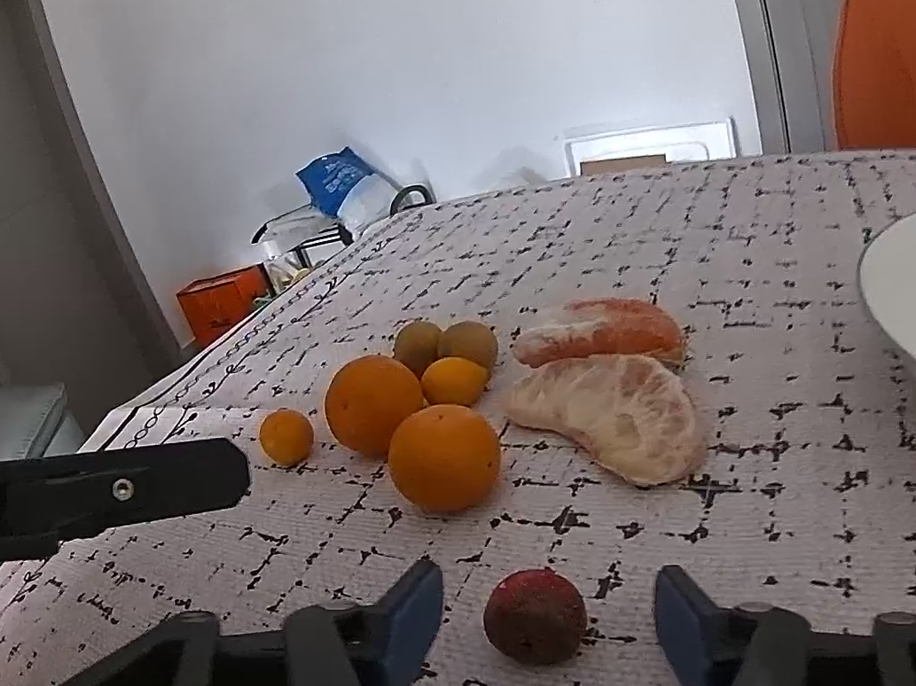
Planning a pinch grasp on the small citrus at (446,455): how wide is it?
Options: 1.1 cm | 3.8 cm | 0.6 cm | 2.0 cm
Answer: 3.8 cm
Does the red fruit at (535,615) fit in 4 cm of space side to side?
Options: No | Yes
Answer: Yes
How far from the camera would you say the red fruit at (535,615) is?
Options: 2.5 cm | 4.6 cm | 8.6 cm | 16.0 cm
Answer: 16.0 cm
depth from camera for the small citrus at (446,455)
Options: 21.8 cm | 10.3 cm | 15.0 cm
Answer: 21.8 cm
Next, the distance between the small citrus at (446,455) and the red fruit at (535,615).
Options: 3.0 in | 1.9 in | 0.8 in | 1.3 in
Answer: 3.0 in
